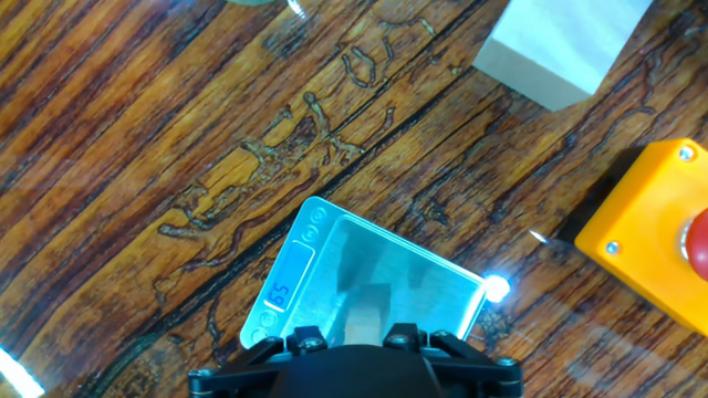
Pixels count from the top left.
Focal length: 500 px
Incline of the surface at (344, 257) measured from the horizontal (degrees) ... 2 deg
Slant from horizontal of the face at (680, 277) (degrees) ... 5 deg
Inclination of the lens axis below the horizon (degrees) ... 86 deg
